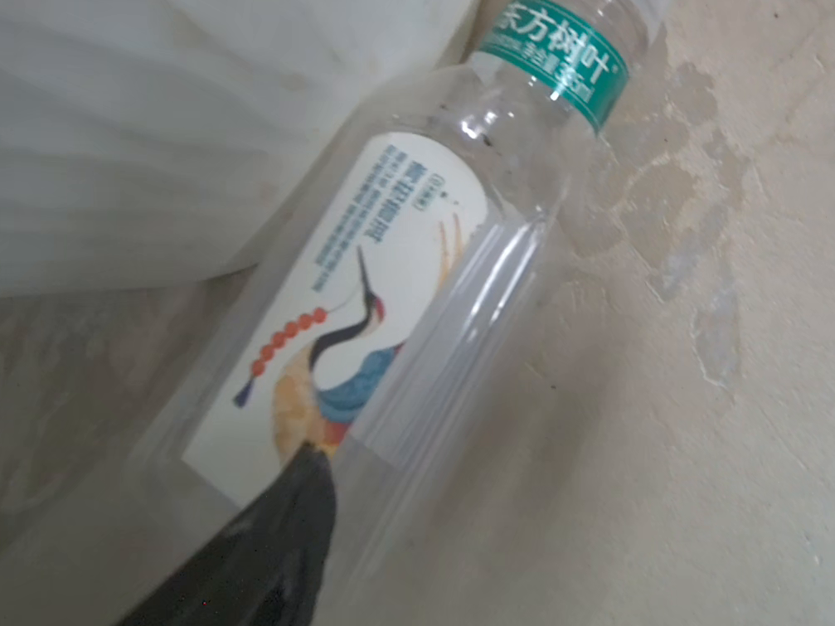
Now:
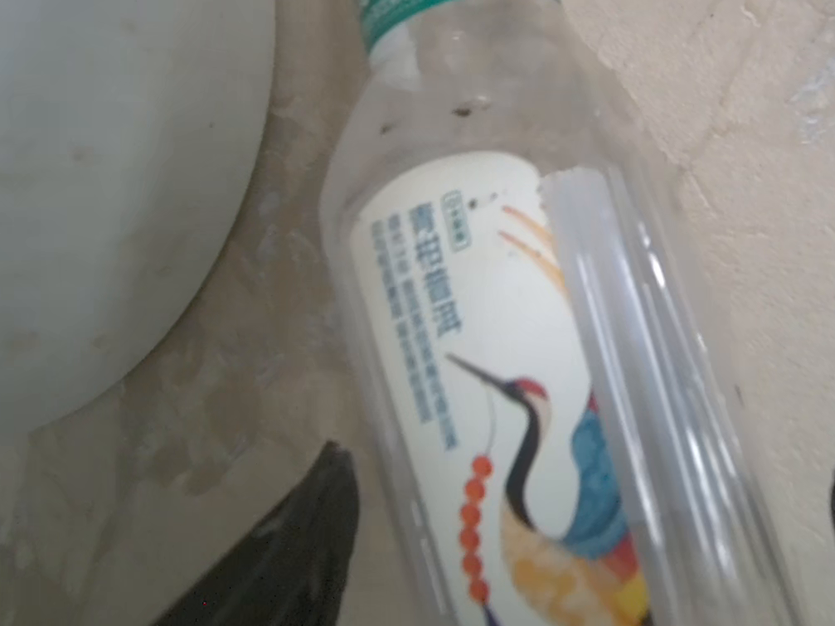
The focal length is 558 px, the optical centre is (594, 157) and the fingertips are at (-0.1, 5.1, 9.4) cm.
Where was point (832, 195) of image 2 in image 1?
out of view
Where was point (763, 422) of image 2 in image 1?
[772, 364]
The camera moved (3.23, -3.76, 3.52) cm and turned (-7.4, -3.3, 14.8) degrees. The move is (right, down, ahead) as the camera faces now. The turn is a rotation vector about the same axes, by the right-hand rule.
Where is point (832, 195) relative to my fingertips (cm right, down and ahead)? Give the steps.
Match in image 1: out of view, so can't triangulate
Depth ≈ 12.7 cm
Right of the camera = (x − centre x) × depth ÷ focal length = (832 − 594) × 12.7 ÷ 558 = 5.4 cm
Down from the camera = (y − centre y) × depth ÷ focal length = (195 − 157) × 12.7 ÷ 558 = 0.9 cm
Offset = (right, down, depth) − fingertips = (5.4, 0.9, 12.7) − (-0.1, 5.1, 9.4) = (5.5, -4.2, 3.3) cm
Between the fingers? no
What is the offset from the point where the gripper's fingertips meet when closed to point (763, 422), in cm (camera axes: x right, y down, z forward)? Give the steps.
Match in image 1: (772, 364)
Lens distortion: small
Without the rotation = (772, 364) rotated by (7.4, 3.3, -14.8) degrees = (839, 235)
Parallax in y = 235 − 422 = -187 px
Pixels from centre = 235 − 157 = 78 px
Depth = (focal length × move down − pixels from centre × move ahead) ÷ parallax = (558 × (-3.76) − 78 × 3.52) ÷ (-187) = (-2098.08 − 274.56) ÷ (-187) = -2372.64 ÷ (-187) = 12.7 cm
Right of the camera ≈ 3.9 cm
Down from the camera ≈ 5.7 cm
Offset = (right, down, depth) − fingertips = (3.9, 5.7, 12.7) − (-0.1, 5.1, 9.4) = (4.0, 0.6, 3.3) cm
Between the fingers? no
